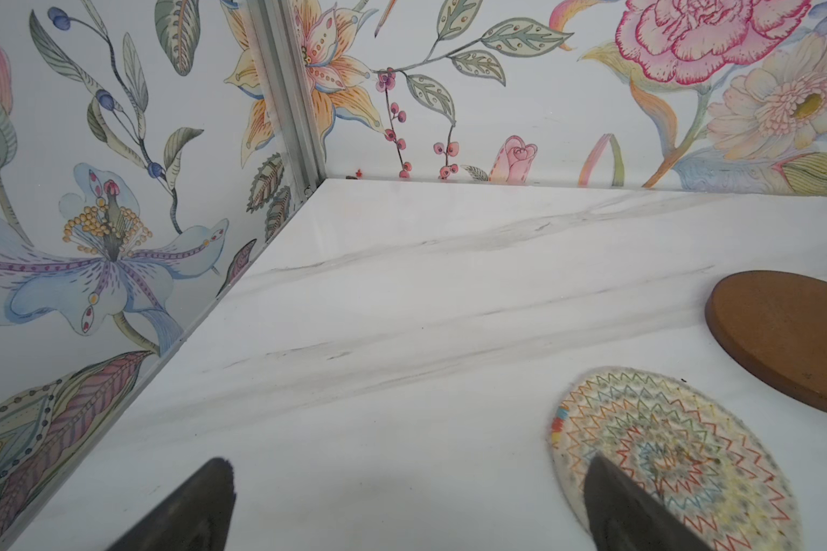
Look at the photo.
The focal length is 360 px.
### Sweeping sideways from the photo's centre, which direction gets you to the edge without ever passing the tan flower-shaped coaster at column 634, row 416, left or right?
left

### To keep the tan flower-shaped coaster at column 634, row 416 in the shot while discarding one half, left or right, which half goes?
left

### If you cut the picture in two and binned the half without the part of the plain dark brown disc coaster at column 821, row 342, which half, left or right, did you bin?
left

